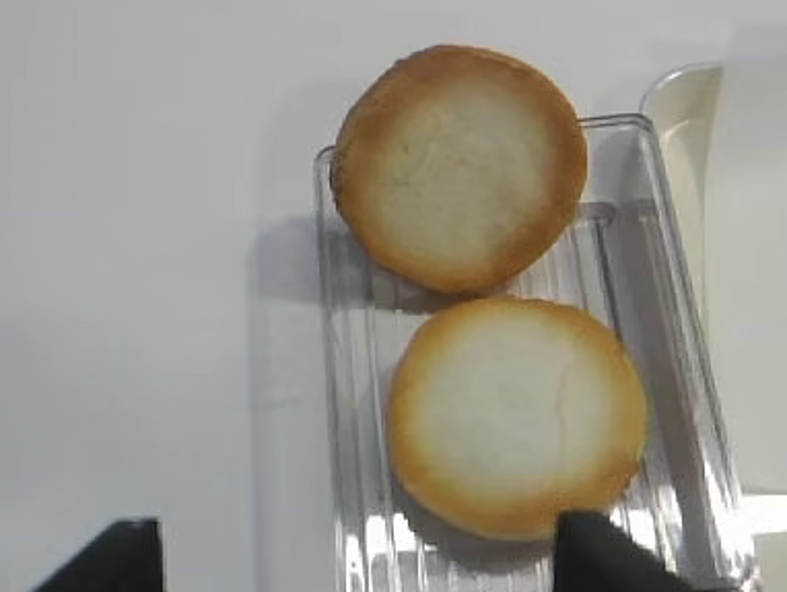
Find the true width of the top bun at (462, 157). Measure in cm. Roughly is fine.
9
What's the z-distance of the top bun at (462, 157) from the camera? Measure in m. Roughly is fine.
0.38
